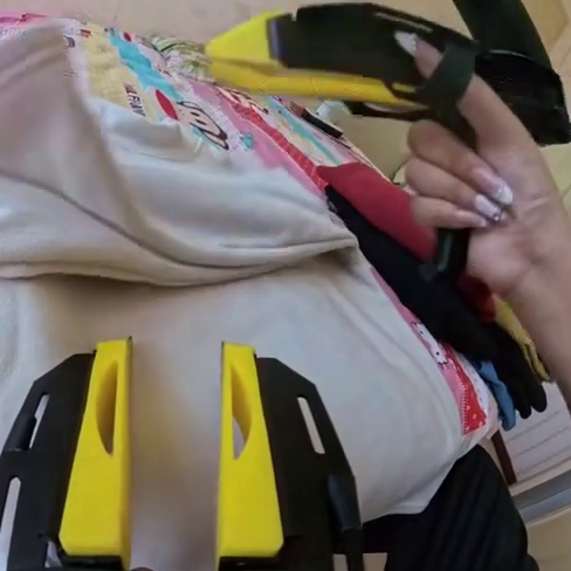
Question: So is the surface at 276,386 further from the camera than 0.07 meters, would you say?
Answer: Yes.

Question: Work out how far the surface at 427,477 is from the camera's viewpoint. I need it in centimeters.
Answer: Approx. 31.2 centimeters.

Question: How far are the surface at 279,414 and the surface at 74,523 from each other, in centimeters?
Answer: Approx. 6.2 centimeters.

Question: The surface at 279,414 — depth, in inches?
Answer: Approx. 3.6 inches.

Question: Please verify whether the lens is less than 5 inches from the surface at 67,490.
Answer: Yes.

